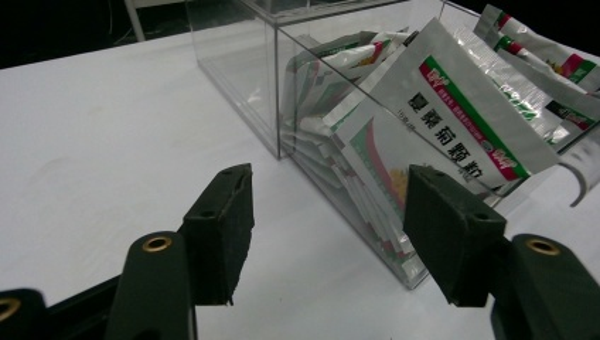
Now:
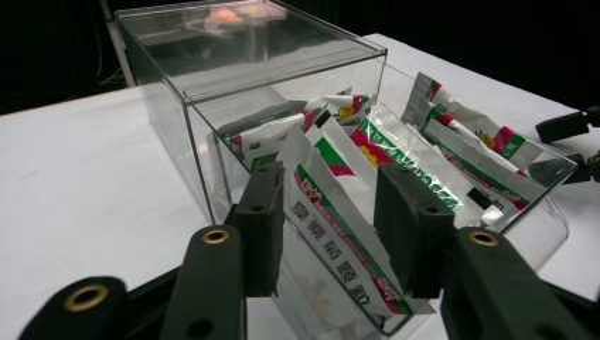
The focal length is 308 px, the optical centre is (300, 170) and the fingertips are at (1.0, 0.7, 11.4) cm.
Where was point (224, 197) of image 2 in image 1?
[290, 128]
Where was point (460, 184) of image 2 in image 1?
[539, 98]
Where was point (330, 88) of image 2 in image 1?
[388, 26]
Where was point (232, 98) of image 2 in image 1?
[312, 24]
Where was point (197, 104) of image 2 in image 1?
[285, 26]
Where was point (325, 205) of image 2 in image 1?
[451, 91]
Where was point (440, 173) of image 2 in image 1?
[519, 89]
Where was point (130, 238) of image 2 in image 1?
[200, 165]
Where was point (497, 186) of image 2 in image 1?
[564, 108]
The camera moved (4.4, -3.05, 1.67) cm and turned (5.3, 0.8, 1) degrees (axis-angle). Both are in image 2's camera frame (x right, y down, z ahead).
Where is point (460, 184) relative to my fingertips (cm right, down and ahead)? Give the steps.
In image 1: (539, 98)
Lens distortion: small
Corrected for the turn = (539, 98) rotated by (-5.3, -0.8, -1) degrees = (527, 124)
Disparity in x = 527 - 460 = 67 px
Pixels from centre = 527 - 300 = 227 px
Depth = (focal length · move right - pixels from centre · move ahead) / disparity = (308 · 4.4 - 227 · 1.67) / 67 = (1355.2 - 379.09) / 67 = 976.11 / 67 = 14.6 cm
Right of the camera = (x - centre x) · depth / focal length = (460 - 300) · 14.6 / 308 = 7.6 cm
Down from the camera = (y - centre y) · depth / focal length = (184 - 170) · 14.6 / 308 = 0.7 cm
Offset = (right, down, depth) - fingertips = (7.6, 0.7, 14.6) - (1.0, 0.7, 11.4) = (6.6, 0.0, 3.2) cm
Would closing now pinch that exact spot? no
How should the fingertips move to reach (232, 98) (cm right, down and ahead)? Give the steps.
In image 1: (312, 24)
Lens distortion: small
Corrected for the turn = (312, 24) rotated by (-5.3, -0.8, -1) degrees = (305, 57)
Disparity in x = 305 - 232 = 73 px
Pixels from centre = 305 - 300 = 5 px
Depth = (focal length · move right - pixels from centre · move ahead) / disparity = (308 · 4.4 - 5 · 1.67) / 73 = (1355.2 - 8.35) / 73 = 1346.85 / 73 = 18.4 cm
Right of the camera = (x - centre x) · depth / focal length = (232 - 300) · 18.4 / 308 = -4.1 cm
Down from the camera = (y - centre y) · depth / focal length = (98 - 170) · 18.4 / 308 = -4.3 cm
Offset = (right, down, depth) - fingertips = (-4.1, -4.3, 18.4) - (1.0, 0.7, 11.4) = (-5.1, -5.0, 7.0) cm
Would closing now pinch that exact spot? no
